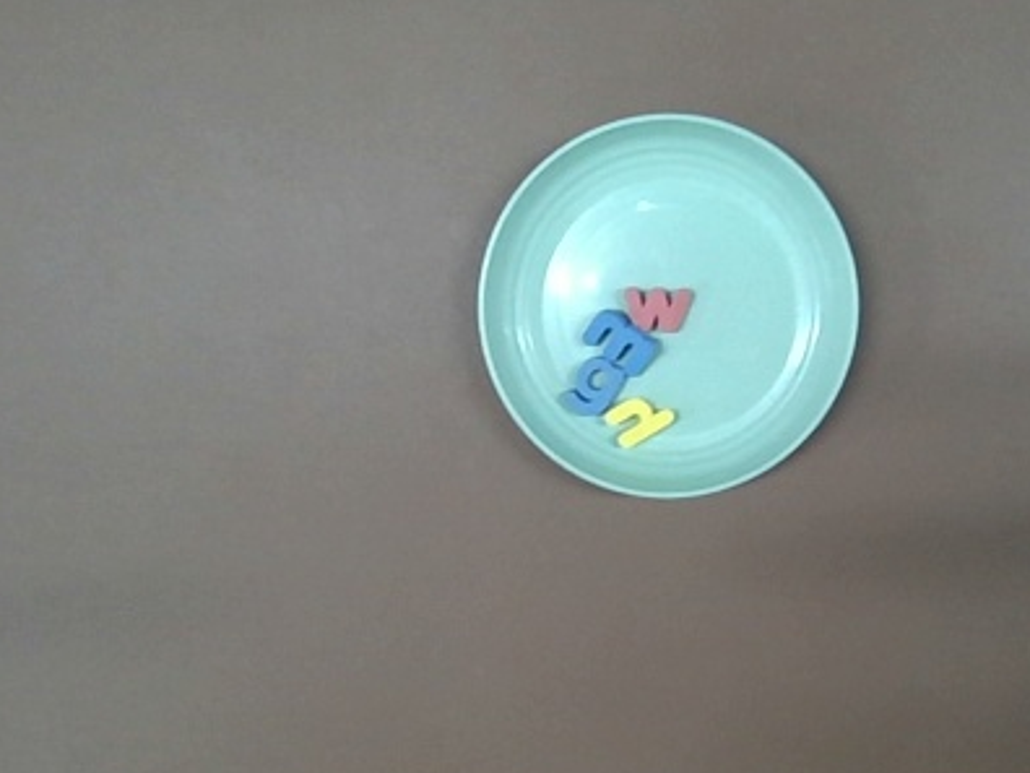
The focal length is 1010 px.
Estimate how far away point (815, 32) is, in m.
0.527
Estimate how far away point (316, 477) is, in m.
0.574
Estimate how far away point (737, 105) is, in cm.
53.4
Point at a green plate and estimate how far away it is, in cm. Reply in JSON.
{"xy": [779, 214], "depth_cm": 53.2}
